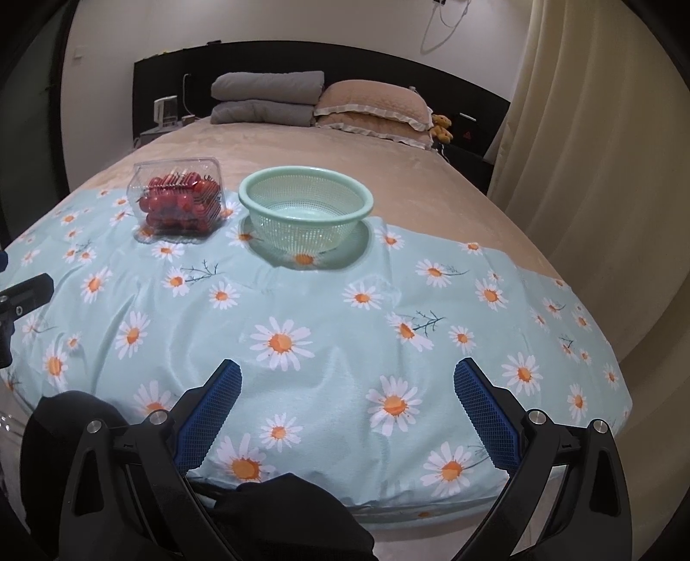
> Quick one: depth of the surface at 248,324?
0.273 m
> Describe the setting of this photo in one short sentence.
It is a bedroom with a large bed partly covered by a daisy-patterned cloth.
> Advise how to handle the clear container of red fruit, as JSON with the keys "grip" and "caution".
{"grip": "hold it gently by its sides and keep it level", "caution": "avoid squeezing, as the thin plastic may bend and the fruit may bruise"}
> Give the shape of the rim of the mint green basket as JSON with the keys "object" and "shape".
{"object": "mint green basket rim", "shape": "round"}
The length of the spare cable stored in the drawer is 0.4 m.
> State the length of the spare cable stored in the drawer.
0.4 m
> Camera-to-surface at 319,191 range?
0.476 m
